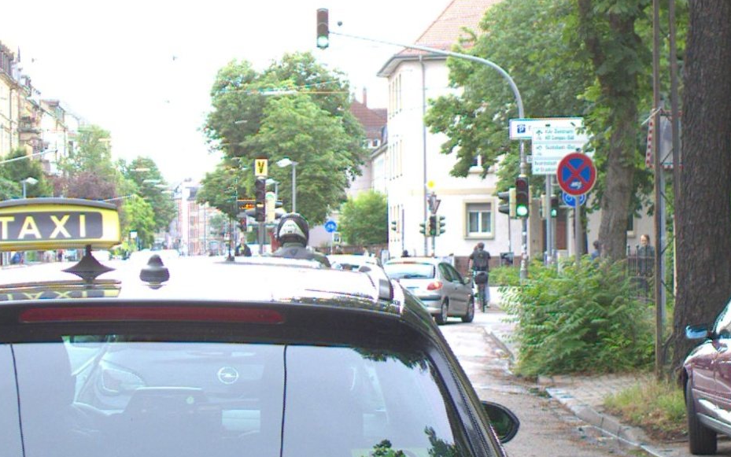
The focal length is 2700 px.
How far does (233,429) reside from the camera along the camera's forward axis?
16.1 ft

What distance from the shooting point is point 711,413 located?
21100mm

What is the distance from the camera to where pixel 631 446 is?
73.2ft

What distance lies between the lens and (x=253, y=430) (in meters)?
4.90
